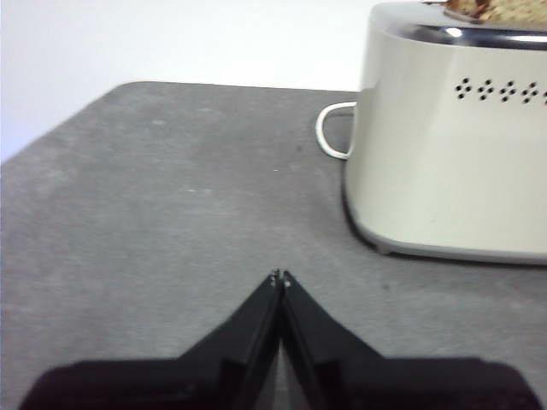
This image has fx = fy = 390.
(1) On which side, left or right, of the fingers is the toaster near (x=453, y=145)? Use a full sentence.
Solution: Relative to the end effector, the toaster near (x=453, y=145) falls on the right.
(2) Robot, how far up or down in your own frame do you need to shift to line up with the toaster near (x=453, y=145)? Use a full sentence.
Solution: Seen from the wrist camera, the toaster near (x=453, y=145) sits off the gripper axis vertically, at 0.016 meters up.
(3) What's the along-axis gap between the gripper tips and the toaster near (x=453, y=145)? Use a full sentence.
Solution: The forward offset of the toaster near (x=453, y=145) from the gripper's fingertips along the gripper's pointing direction is 0.159 meters.
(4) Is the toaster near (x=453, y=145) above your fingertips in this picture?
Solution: Yes.
